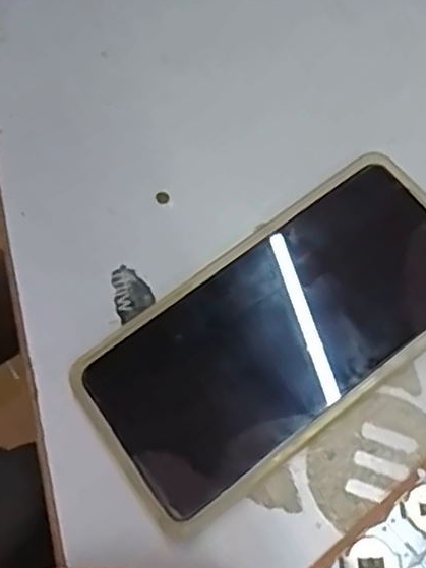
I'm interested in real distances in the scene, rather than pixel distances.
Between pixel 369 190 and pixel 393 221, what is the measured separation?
17mm

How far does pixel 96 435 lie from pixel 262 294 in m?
0.087

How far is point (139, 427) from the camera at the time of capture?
0.276 meters

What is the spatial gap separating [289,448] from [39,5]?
0.866 ft

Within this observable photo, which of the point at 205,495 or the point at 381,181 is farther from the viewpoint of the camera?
the point at 381,181

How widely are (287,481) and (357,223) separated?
0.110 metres

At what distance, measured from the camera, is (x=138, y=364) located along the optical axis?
288 millimetres

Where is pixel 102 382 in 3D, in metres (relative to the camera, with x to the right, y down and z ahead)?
(-0.044, 0.039, 0.287)

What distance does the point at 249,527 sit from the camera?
268mm

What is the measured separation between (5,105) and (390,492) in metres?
0.252

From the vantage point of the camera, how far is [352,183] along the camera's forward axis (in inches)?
11.87

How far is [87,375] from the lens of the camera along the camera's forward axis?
0.288 metres

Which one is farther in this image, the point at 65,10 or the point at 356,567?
the point at 65,10

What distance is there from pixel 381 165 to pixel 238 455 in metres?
0.138

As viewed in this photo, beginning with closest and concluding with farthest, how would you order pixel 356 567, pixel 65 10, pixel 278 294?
pixel 356 567, pixel 278 294, pixel 65 10

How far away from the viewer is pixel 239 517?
0.270 meters

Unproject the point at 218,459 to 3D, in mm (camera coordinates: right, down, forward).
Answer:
(2, 66, 270)

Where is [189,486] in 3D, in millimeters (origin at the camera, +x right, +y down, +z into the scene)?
(-8, 75, 268)

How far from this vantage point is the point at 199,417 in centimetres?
27.6

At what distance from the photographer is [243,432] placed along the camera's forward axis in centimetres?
27.2

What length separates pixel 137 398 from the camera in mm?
282

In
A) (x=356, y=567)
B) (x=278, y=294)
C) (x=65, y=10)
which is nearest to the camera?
(x=356, y=567)

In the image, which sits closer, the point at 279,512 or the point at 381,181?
the point at 279,512
